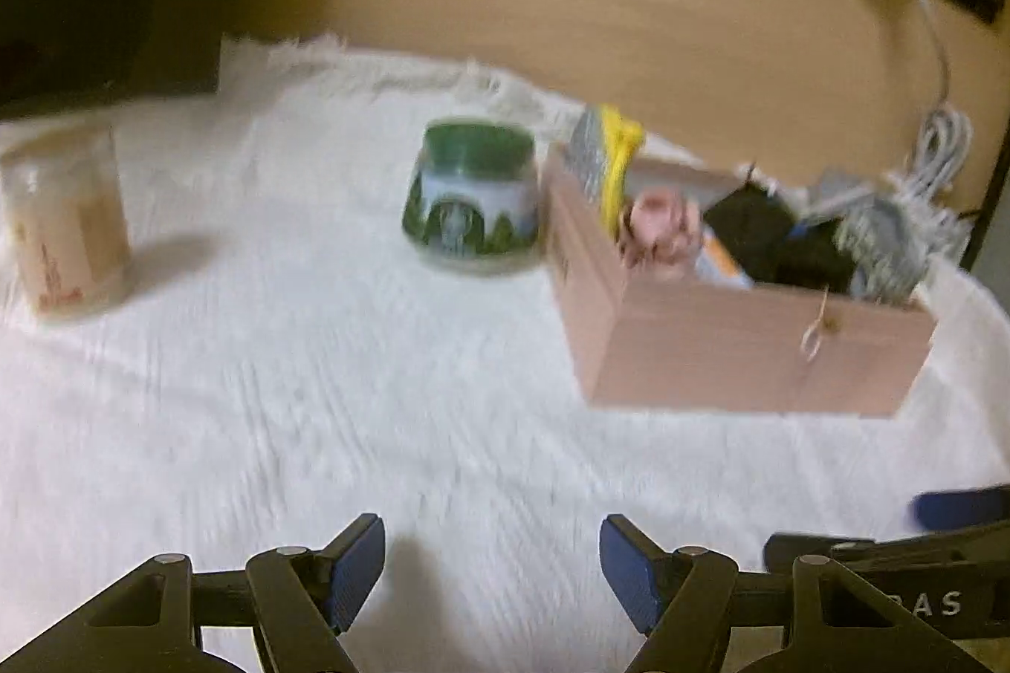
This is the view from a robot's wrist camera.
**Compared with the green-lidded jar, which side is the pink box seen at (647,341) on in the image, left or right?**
right

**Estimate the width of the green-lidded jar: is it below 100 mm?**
Yep

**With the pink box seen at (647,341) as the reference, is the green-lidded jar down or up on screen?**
up

